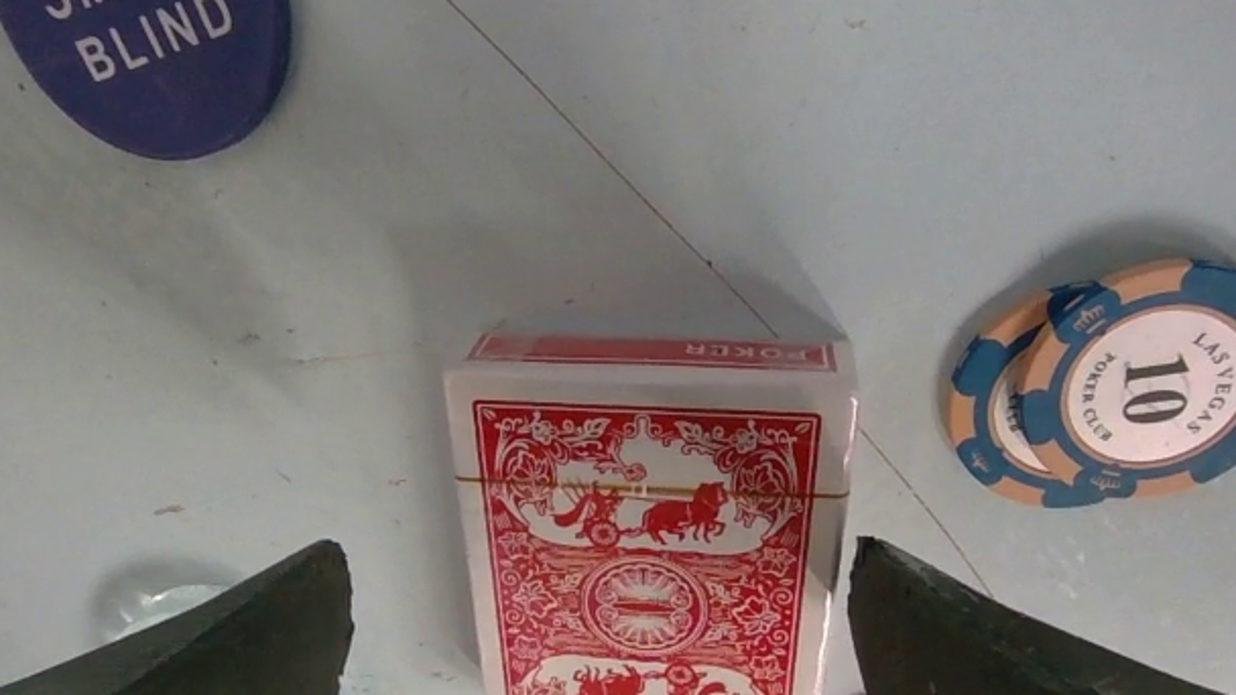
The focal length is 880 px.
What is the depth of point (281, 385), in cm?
16.6
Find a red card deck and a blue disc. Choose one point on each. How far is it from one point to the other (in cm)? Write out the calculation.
Red card deck: pixel (647, 450), depth ≈ 13.9 cm
Blue disc: pixel (155, 47), depth ≈ 13.6 cm
Offset across the image ≈ 10.0 cm
Depth offset = 13.9 - 13.6 = 0.3 cm
Total distance = sqrt(offset across the image^2 + depth offset^2) = sqrt(10.0^2 + 0.3^2) = 10.0 cm
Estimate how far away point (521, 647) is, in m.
0.164
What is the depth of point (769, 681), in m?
0.159
